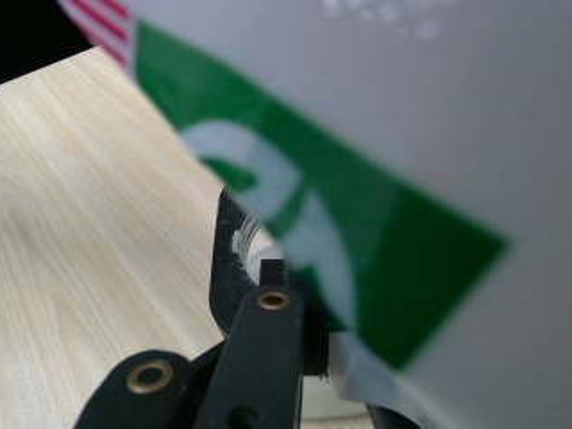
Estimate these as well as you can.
What's the depth to the spot at pixel <22, 274>? Round it. Say it as you would aloud.
Twenty-three centimetres.

Depth of the spot at pixel <100, 324> from the viewer? Round it. Say it as you would aloud.
Twenty centimetres.

Does the spot at pixel <142, 333> sit beyond the 9.8 centimetres mark from the camera?
Yes.

Estimate how far from the lens the spot at pixel <152, 213> is. Round it. Say it as you would aloud.
Twenty-six centimetres.

